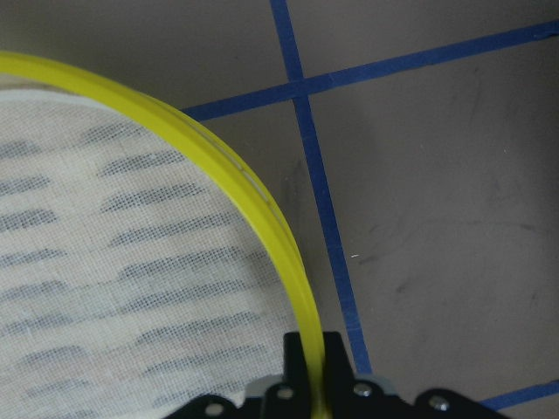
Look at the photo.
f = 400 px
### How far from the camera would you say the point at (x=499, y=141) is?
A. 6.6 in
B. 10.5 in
B

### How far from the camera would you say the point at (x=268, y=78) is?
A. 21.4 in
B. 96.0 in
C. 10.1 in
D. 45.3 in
C

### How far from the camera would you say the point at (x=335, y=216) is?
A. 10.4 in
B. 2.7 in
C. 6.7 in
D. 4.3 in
A

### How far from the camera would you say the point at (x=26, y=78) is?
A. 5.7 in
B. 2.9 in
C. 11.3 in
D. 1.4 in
A

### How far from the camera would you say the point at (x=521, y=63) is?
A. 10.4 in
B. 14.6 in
A

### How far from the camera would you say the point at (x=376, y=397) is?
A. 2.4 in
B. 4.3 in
B

